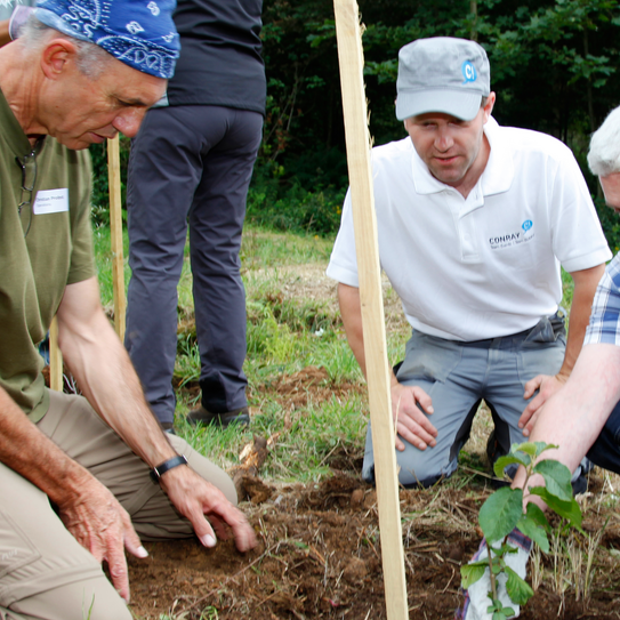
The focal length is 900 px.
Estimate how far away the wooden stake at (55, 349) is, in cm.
291.8
